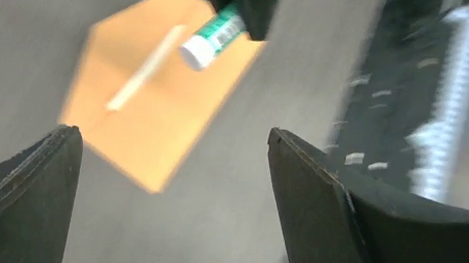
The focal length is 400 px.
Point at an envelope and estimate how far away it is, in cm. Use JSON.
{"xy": [146, 136], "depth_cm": 43.0}
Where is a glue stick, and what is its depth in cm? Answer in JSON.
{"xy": [217, 34], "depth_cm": 23.3}
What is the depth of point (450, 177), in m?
0.439
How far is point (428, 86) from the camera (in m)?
0.472
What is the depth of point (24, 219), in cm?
9.2
